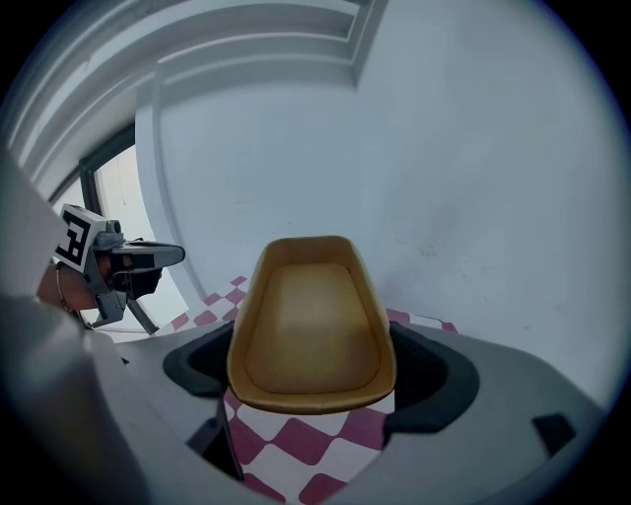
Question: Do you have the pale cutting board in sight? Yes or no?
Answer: No

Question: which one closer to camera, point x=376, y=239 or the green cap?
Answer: No green cap visible

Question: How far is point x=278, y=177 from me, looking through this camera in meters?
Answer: Roughly 0.596 m

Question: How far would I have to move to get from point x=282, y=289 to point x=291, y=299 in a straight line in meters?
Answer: Roughly 0.015 m

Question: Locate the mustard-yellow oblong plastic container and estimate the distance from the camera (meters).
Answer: x=314, y=321, 0.128 m

